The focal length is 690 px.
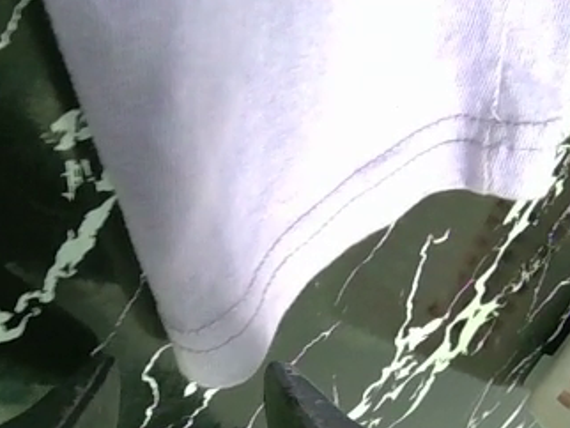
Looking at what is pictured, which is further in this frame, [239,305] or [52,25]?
[239,305]

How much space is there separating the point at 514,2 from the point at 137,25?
0.090 m

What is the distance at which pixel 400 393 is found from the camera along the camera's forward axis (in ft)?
0.857

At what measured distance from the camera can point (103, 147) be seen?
0.115m

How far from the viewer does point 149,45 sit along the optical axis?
10.7 centimetres

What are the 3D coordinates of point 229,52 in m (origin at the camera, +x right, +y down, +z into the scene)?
(-0.010, -0.027, 0.119)

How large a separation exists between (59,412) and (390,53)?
98mm

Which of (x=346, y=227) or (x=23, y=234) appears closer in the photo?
(x=23, y=234)

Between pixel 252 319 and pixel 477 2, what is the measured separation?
0.081m

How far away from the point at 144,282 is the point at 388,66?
0.068 m

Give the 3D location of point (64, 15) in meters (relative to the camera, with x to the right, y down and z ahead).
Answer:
(-0.032, -0.028, 0.099)

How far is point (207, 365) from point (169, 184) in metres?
0.047

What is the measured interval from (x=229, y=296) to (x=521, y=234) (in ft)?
0.485

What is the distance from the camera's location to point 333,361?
0.213 m

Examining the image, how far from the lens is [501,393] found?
341 millimetres

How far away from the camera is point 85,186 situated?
0.394ft

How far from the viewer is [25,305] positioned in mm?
123

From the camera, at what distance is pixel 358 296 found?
0.665 feet

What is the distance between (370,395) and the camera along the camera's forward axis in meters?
0.243

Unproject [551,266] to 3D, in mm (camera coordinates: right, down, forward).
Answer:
(107, 22, 293)

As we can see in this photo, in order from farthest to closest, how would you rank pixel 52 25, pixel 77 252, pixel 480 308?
1. pixel 480 308
2. pixel 77 252
3. pixel 52 25

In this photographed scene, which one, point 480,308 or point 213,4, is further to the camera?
point 480,308

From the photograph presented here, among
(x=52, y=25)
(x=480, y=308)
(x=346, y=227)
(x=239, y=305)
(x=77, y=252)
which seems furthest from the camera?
(x=480, y=308)
